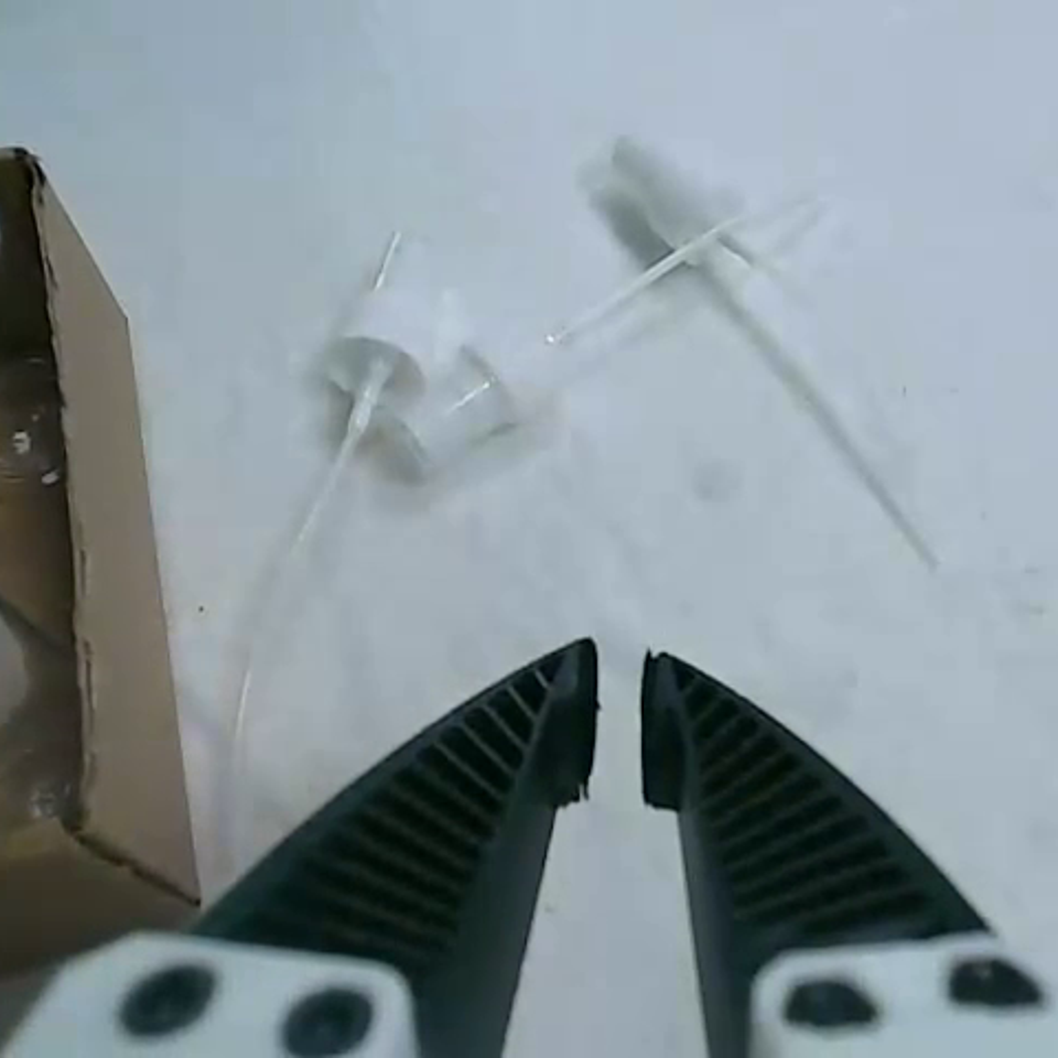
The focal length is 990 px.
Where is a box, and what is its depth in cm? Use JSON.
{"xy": [102, 508], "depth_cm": 19.6}
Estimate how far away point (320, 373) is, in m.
0.256
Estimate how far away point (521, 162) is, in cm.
29.9
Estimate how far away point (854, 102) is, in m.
0.319
